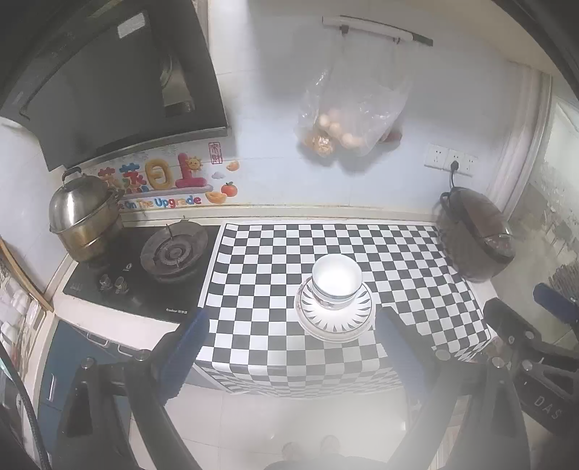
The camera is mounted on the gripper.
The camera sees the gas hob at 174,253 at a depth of 25.8 in.
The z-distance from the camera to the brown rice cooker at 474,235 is 20.2 in.
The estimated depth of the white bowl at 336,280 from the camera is 18.8 in.
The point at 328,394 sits 25.5 in from the camera.
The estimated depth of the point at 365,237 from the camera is 29.7 in.
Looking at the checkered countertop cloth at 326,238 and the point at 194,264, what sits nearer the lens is the point at 194,264.
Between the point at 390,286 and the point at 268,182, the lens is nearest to the point at 390,286.
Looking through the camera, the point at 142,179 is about 28.1 in away.
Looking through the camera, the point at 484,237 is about 19.2 in away.
